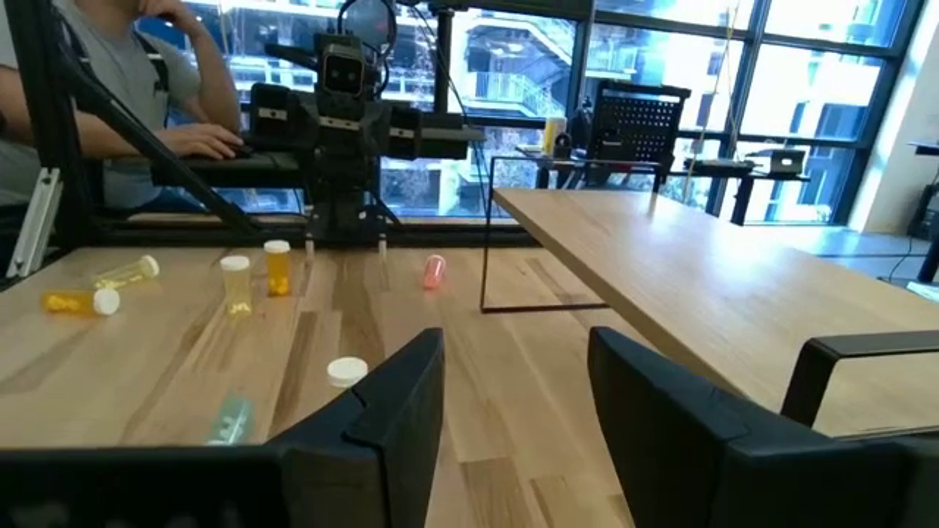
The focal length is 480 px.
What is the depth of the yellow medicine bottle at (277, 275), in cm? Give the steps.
True span ~ 6.4 cm
Edge pixels: (277, 241), (277, 295)
Apparent span = 295 - 241 = 54 px
Distance from the camera = focal length * true span / apparent span = 480 * 6.4 / 54 = 56.9 cm
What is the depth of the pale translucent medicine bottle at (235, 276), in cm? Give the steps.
True span ~ 6.5 cm
Edge pixels: (235, 255), (237, 314)
Apparent span = sqrt((237 - 235)**2 + (314 - 255)**2) = 59 px
Distance from the camera = focal length * true span / apparent span = 480 * 6.5 / 59 = 52.9 cm
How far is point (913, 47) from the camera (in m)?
3.81
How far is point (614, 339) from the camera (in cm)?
9.8
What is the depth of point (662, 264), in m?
0.31
